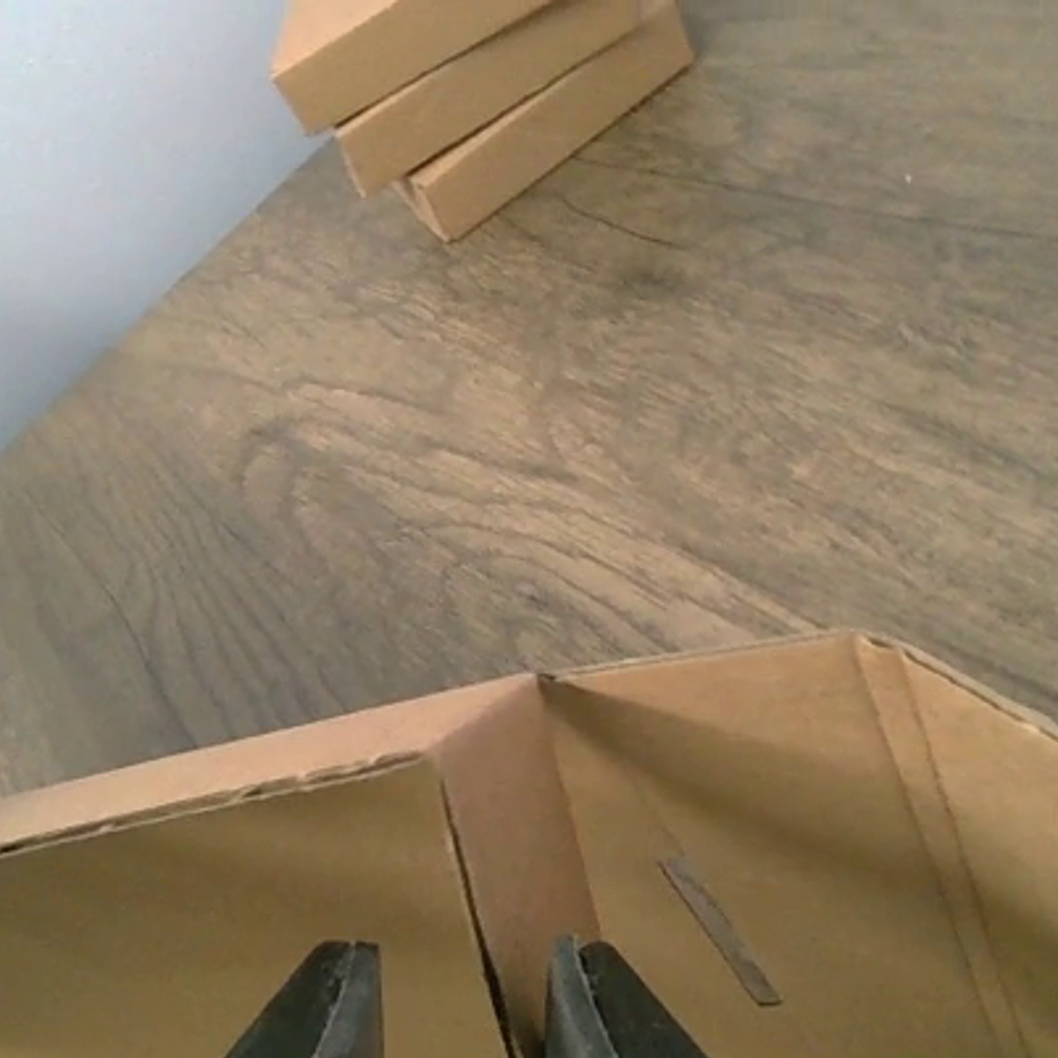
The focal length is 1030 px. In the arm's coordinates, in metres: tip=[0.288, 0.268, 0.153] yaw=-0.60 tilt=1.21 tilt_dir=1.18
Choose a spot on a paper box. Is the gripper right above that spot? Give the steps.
Paper box: pixel (482, 172)
Spot straight below the gripper: (479, 1014)
Gap right in the image ≈ -0.046 m
Gap up in the image ≈ 0.417 m
Image right, in the arm's axes = (cos(yaw), sin(yaw)) = (cos(-0.60), sin(-0.60)) = (0.825, -0.565)
Image up, in the arm's axes = (-sin(yaw), cos(yaw)) = (0.565, 0.825)
Move = gap right × image right + gap up × image up = -0.046 × (0.825, -0.565) + 0.417 × (0.565, 0.825) = (0.198, 0.370) m
Target = tip + move = (0.288, 0.268) + (0.198, 0.370) = (0.486, 0.638) m
Length of the move = √(0.198² + 0.370²) = 0.420 m
Lined up (within 0.02 m)? 0.420 ≥ 0.02, so no
